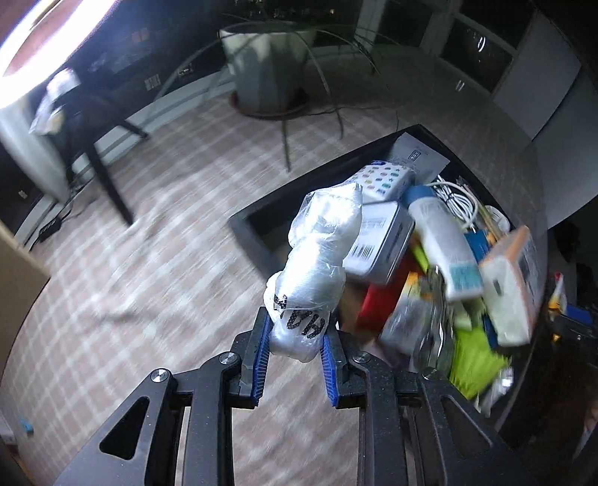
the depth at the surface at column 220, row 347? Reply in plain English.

The camera is separated from the surface at column 220, row 347 by 20.6 cm.

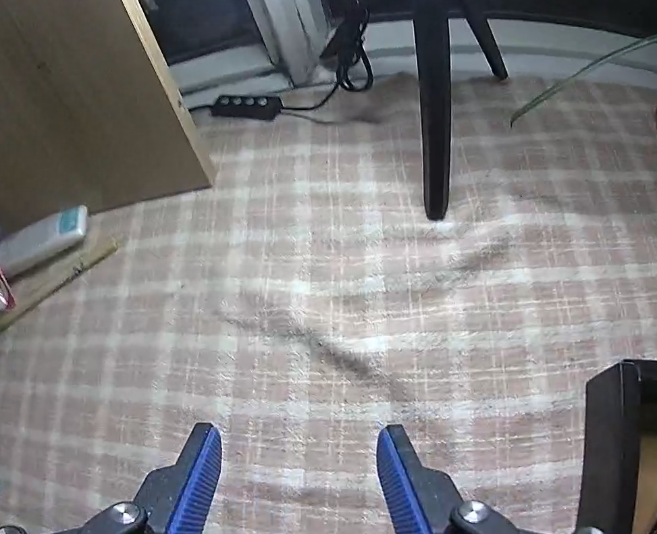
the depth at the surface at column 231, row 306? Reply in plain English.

The camera is separated from the surface at column 231, row 306 by 27.3 cm.

